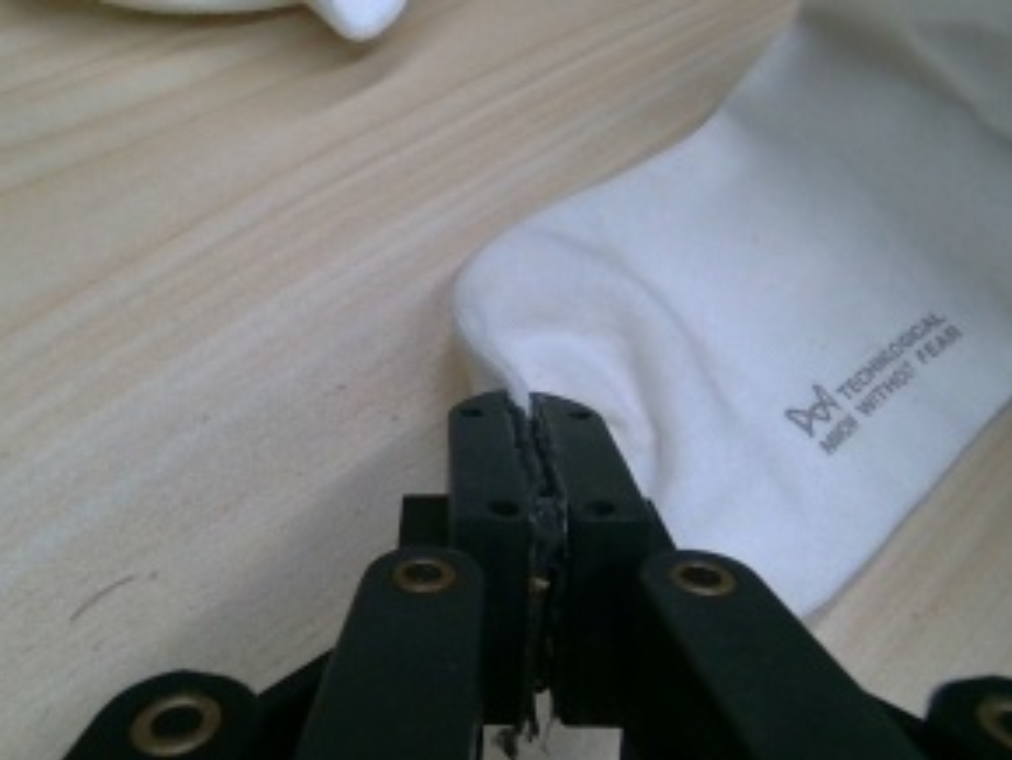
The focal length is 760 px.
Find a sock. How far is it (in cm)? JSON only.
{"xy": [803, 295], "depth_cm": 14.5}
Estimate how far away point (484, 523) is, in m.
0.077
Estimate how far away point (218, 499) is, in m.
0.112
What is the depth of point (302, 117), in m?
0.150
